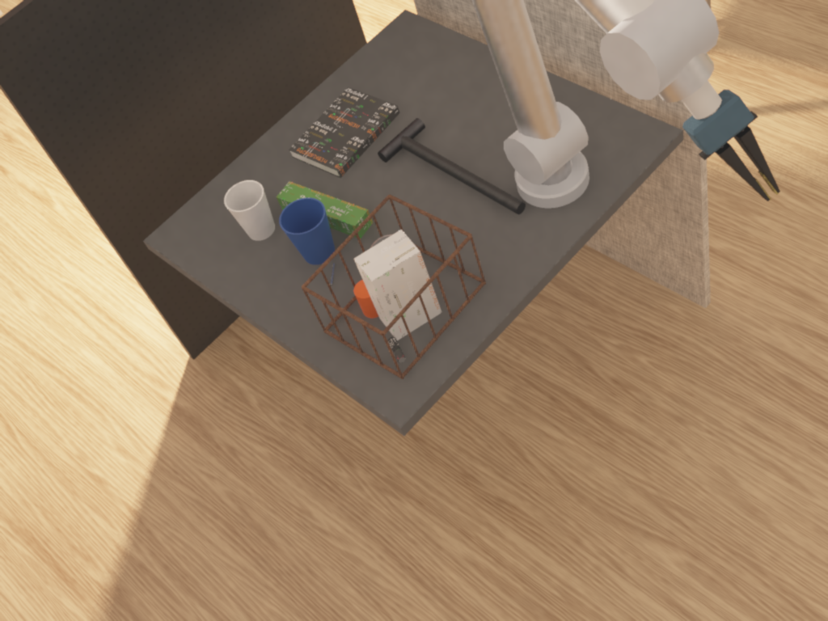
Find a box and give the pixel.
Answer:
(334, 208)

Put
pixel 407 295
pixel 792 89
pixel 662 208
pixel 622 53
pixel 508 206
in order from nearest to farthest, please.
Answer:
pixel 622 53
pixel 407 295
pixel 508 206
pixel 662 208
pixel 792 89

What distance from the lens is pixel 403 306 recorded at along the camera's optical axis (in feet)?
6.16

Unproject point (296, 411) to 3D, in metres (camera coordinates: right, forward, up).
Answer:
(-0.283, 2.647, -0.244)

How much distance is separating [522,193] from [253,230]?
0.52m

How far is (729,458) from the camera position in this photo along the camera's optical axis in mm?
2322

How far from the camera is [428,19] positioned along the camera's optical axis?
2.43 m

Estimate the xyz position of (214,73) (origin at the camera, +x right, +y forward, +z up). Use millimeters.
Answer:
(-440, 2432, 522)

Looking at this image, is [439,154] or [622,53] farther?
[439,154]

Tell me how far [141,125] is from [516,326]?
979 millimetres

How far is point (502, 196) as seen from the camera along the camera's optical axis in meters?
2.04

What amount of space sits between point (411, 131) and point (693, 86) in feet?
2.82

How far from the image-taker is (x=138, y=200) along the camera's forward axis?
8.010 ft

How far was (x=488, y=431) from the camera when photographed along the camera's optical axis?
2.49 meters

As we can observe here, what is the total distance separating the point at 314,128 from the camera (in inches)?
89.47

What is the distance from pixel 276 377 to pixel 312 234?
79.9 centimetres

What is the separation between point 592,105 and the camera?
7.084 ft

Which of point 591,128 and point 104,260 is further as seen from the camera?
point 104,260
